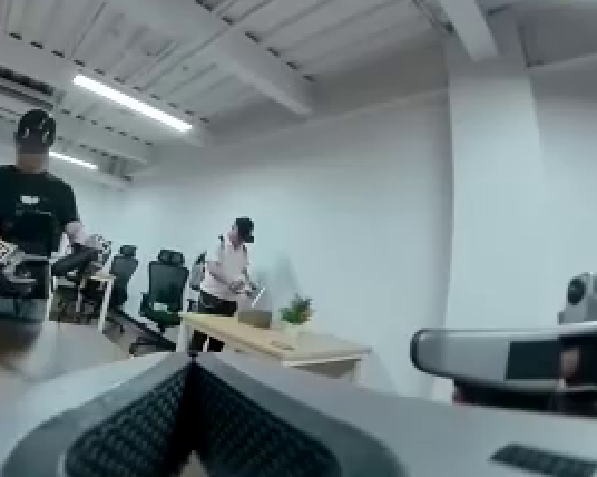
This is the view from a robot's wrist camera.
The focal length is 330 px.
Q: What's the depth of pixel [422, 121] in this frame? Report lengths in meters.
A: 2.498
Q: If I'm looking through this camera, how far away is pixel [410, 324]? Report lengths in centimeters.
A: 237.6
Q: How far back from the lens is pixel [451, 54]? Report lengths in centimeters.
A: 219.5
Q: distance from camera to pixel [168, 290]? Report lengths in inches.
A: 147.3
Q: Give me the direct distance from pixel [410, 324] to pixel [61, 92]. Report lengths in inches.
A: 177.8
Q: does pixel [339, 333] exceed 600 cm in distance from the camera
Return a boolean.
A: false
